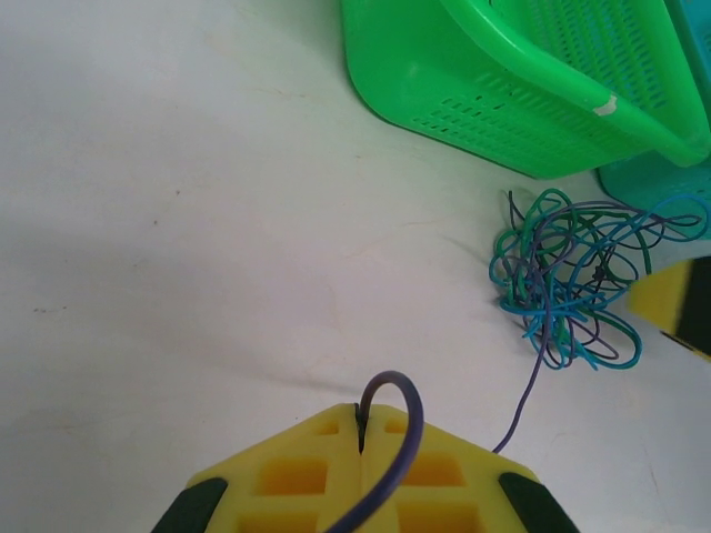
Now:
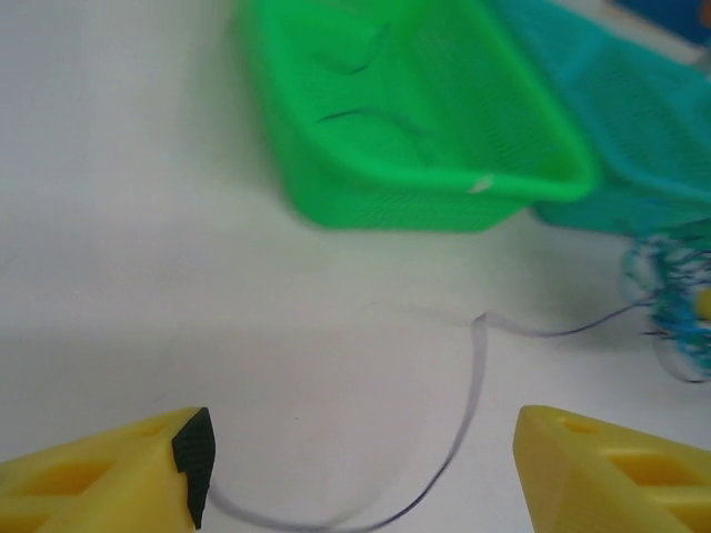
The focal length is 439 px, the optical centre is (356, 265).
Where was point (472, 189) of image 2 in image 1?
[601, 109]
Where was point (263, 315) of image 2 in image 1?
[288, 202]
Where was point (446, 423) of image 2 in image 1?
[471, 385]
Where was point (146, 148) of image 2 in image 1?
out of view
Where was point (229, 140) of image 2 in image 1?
out of view
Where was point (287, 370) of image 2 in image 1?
[305, 276]
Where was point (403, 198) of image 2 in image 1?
[497, 101]
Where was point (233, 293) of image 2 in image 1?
[257, 163]
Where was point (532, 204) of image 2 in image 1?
[600, 168]
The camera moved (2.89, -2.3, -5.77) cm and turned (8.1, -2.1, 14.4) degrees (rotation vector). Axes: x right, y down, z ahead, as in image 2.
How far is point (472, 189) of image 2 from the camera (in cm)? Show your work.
Same point in image 1: (601, 109)
Lens distortion: small
With the camera's turn undone = (601, 109) rotated by (-8.1, 2.1, -14.4) degrees = (572, 118)
Parallax in x = 572 − 472 = 100 px
Pixels from centre = 572 − 356 = 216 px
Depth = (focal length × move right − pixels from centre × move ahead) ÷ parallax = (439 × 2.89 − 216 × (-5.77)) ÷ 100 = (1268.71 − (-1246.32)) ÷ 100 = 2515.03 ÷ 100 = 25.2 cm
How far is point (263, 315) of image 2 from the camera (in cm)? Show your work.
Same point in image 1: (288, 202)
Lens distortion: small
With the camera's turn undone = (288, 202) rotated by (-8.1, 2.1, -14.4) degrees = (299, 281)
Parallax in x = 299 − 263 = 36 px
Pixels from centre = 299 − 356 = -57 px
Depth = (focal length × move right − pixels from centre × move ahead) ÷ parallax = (439 × 2.89 − (-57) × (-5.77)) ÷ 36 = (1268.71 − 328.89) ÷ 36 = 939.82 ÷ 36 = 26.1 cm
